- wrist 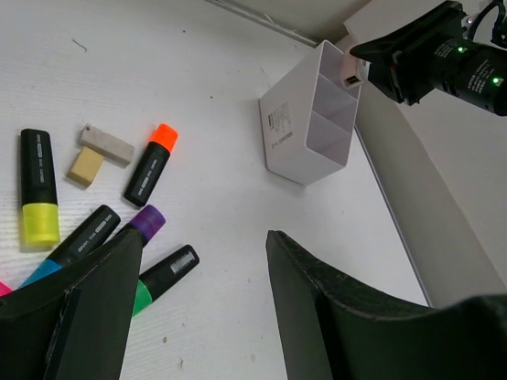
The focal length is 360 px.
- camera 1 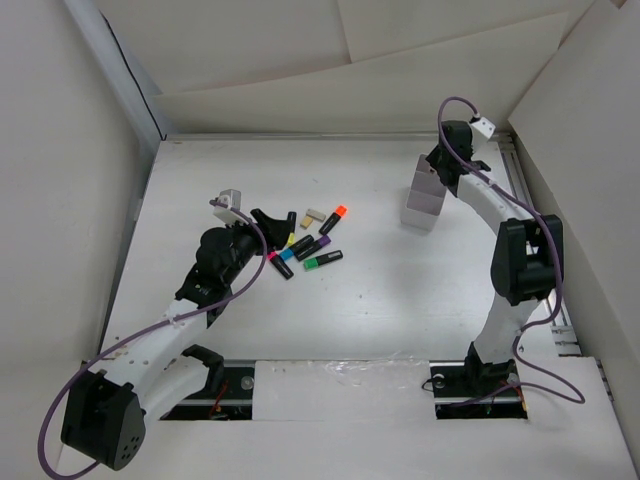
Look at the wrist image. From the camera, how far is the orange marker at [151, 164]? ~37.5 centimetres
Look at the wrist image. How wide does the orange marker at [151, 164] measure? ~2.7 centimetres
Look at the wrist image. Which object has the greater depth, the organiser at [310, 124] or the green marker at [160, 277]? the organiser
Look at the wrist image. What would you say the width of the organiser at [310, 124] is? ~14.3 centimetres
